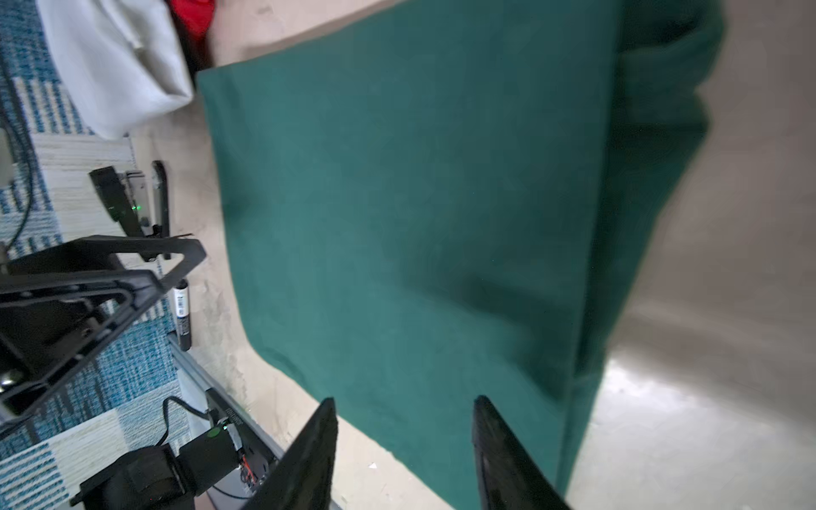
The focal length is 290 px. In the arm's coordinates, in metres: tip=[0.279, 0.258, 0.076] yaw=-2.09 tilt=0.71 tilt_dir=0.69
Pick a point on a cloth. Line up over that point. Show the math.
Cloth: pixel (420, 199)
Spot straight below the gripper: (463, 351)
Gap right in the picture ≈ -0.017 m
Gap up in the picture ≈ 0.063 m
Picture right, in the arm's axes = (cos(yaw), sin(yaw)) = (cos(-2.09), sin(-2.09)) = (-0.496, -0.868)
Picture up, in the arm's axes = (-sin(yaw), cos(yaw)) = (0.868, -0.496)
Move = gap right × picture right + gap up × picture up = -0.017 × (-0.496, -0.868) + 0.063 × (0.868, -0.496) = (0.063, -0.016) m
New position = tip + move = (0.279, 0.258) + (0.063, -0.016) = (0.342, 0.242) m
Distance to move = √(0.063² + (-0.016)²) = 0.065 m
Already lined up (within 0.02 m)? 0.065 ≥ 0.02, so no
